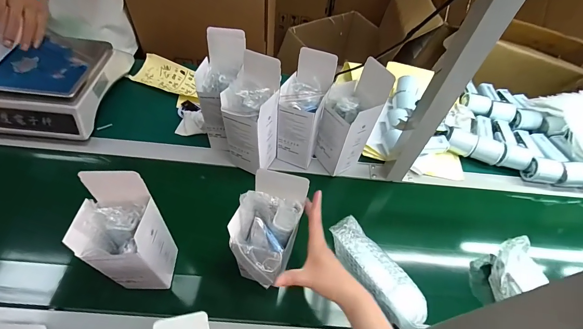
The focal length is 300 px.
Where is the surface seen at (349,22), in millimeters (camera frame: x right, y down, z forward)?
(330, -810, 1733)

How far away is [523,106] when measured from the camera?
0.792 m

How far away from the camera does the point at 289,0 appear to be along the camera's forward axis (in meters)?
1.728

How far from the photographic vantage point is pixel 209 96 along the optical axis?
0.591 metres

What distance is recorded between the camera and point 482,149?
27.88 inches

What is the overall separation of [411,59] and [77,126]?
1170 mm

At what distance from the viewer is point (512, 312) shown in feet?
1.562

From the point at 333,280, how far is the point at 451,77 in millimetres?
341

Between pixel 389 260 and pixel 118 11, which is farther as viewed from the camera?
pixel 118 11

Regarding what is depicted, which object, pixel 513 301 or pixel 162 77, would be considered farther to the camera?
pixel 162 77

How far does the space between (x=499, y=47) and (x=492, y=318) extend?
989 millimetres

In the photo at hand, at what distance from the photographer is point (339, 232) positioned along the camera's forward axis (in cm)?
51.6

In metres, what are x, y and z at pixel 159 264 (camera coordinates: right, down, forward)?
(-0.200, 0.151, 0.460)

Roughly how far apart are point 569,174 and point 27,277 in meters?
1.282

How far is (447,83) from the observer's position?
463 millimetres

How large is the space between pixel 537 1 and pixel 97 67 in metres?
1.564

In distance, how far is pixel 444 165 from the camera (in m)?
0.716

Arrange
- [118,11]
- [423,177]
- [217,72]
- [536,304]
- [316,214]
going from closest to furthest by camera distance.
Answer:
[316,214] < [536,304] < [217,72] < [423,177] < [118,11]

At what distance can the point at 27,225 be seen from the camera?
74.9cm

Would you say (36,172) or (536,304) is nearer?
(536,304)

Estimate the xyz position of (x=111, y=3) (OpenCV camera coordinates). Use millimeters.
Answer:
(-445, -398, 753)

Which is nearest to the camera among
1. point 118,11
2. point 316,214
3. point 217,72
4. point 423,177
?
point 316,214

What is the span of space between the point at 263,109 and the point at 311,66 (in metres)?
0.124
